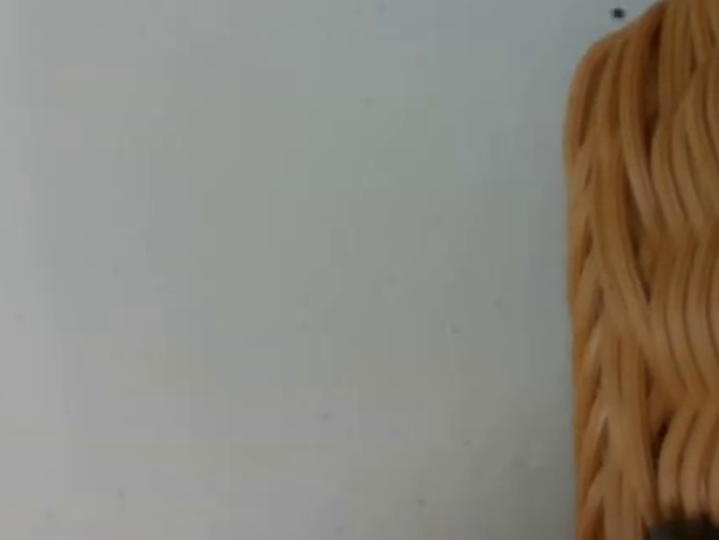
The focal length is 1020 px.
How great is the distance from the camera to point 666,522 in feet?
0.38

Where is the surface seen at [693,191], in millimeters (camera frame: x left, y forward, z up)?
(-40, 121, 9)

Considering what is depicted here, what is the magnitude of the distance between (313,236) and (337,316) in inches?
0.53

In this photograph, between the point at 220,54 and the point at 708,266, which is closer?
the point at 708,266

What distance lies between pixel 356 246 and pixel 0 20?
2.44 inches

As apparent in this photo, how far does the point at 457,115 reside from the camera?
168 millimetres

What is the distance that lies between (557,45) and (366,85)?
0.03m

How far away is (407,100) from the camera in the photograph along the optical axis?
16.8 centimetres

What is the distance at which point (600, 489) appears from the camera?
14.1cm

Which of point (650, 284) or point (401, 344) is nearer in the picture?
point (650, 284)

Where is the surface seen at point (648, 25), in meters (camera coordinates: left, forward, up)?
(-0.040, 0.143, 0.034)

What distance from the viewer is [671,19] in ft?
0.45

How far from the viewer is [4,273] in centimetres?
14.5

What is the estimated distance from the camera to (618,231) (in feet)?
0.45

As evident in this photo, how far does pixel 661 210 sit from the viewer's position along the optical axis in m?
0.13

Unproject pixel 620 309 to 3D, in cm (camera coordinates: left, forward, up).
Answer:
(-3.5, 13.5, -0.5)

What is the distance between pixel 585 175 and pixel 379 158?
35 mm

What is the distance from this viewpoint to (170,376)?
15.2 centimetres

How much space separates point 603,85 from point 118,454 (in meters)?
0.09
